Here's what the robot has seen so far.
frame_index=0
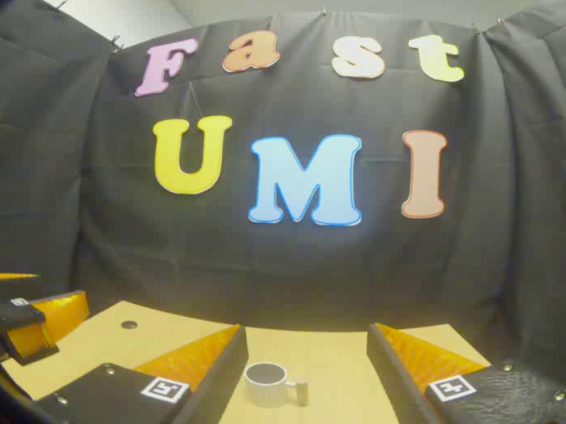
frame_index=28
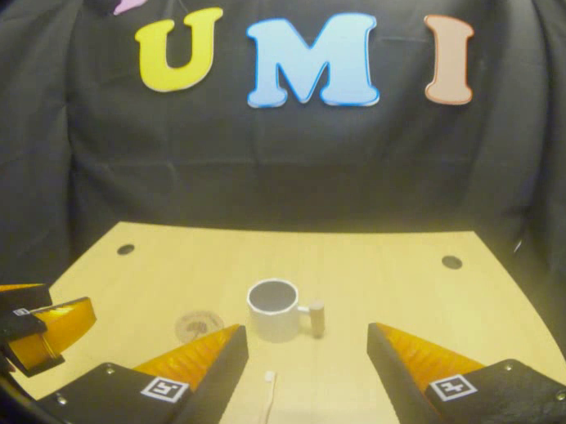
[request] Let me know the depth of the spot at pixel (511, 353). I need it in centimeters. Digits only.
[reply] 27.6
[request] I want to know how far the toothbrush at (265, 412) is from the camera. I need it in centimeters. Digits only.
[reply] 27.4
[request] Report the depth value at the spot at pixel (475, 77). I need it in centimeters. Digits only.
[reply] 52.8
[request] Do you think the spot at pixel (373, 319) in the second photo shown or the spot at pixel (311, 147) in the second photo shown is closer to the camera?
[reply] spot at pixel (373, 319) in the second photo shown
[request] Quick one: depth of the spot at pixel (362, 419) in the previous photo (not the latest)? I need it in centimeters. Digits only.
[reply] 35.1
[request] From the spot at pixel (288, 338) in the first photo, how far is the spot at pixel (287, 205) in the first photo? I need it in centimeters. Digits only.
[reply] 46.5
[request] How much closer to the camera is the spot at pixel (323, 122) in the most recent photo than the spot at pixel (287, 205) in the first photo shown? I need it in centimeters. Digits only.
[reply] 15.2
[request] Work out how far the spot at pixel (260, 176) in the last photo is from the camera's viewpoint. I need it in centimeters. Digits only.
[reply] 79.7
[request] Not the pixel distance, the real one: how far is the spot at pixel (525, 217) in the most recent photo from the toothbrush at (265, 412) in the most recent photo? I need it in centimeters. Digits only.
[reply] 98.4
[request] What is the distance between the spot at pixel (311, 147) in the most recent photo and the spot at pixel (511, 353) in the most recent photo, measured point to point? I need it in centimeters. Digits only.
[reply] 73.5
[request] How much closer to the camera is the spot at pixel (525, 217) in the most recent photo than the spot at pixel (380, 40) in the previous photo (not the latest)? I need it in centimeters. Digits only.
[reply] 15.5
